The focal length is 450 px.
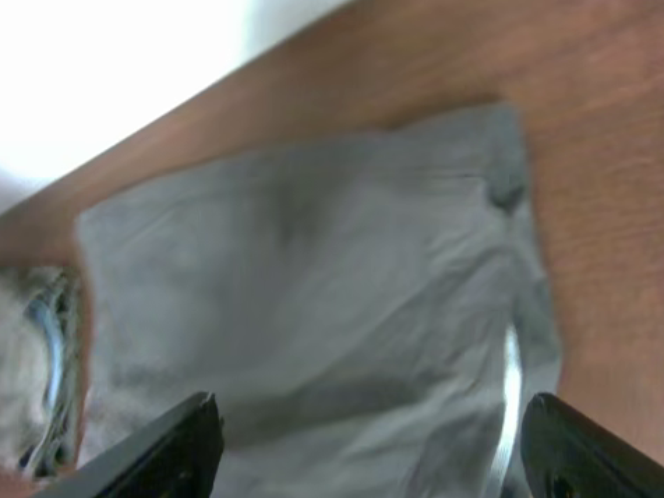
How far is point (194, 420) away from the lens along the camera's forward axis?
8.4 centimetres

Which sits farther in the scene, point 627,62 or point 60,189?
point 60,189

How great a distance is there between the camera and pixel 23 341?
24.60 inches

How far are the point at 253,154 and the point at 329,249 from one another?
124mm

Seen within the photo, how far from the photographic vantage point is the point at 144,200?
0.52 meters

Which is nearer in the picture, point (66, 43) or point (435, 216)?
point (435, 216)

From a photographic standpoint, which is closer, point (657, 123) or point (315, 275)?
point (657, 123)

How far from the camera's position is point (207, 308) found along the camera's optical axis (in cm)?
44.7

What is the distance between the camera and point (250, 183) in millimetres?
417

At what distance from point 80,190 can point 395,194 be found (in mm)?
471

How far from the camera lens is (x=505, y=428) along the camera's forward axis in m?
0.27

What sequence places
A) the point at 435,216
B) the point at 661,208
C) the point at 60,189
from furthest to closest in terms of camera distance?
the point at 60,189, the point at 435,216, the point at 661,208

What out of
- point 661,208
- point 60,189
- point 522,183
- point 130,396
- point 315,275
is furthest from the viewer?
point 60,189

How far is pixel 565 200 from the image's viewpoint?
253mm

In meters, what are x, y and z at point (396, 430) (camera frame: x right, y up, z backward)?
(0.046, -0.128, -0.315)

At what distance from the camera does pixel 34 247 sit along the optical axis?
0.69 meters

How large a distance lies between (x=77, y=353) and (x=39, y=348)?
46 mm

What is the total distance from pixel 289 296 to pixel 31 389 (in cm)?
43.8

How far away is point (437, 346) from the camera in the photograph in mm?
299

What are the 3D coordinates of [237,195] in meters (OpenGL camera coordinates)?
(-0.086, 0.049, -0.427)

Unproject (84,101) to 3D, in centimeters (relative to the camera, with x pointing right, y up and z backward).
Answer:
(-24.1, 14.5, -46.3)

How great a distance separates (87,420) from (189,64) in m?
0.44

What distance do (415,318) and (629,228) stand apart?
0.14 metres
